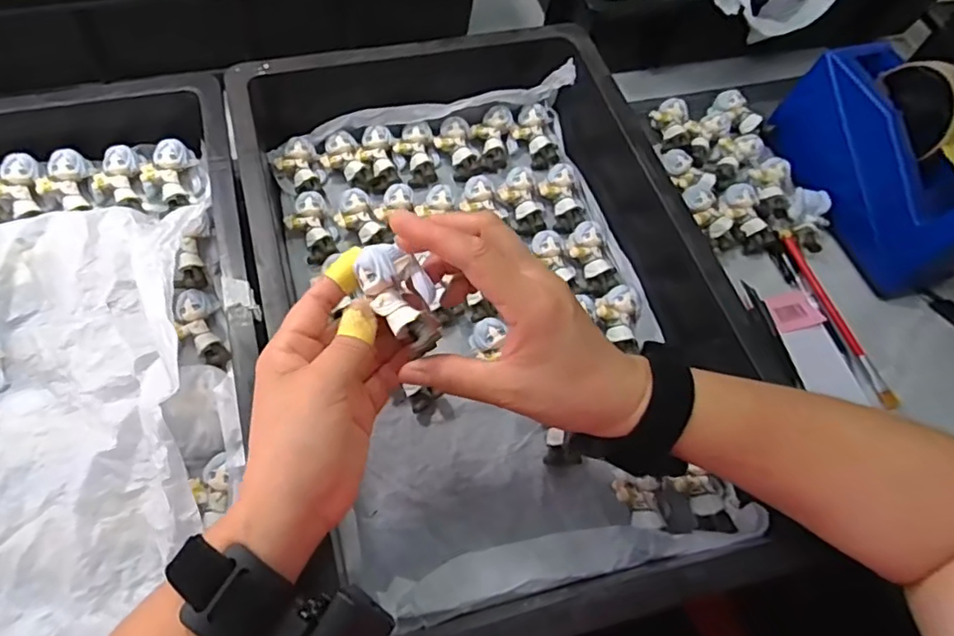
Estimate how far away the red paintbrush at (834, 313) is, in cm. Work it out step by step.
Edge pixels: (781, 233), (891, 409)
Actual size parallel to the image plane ~ 17.0 cm
Size in pixels = sqrt((891 - 781)**2 + (409 - 233)**2) = 208 px
Focal length ~ 580 px
Depth = focal length * actual size / size in pixels = 580 * 17.0 / 208 = 47.4 cm
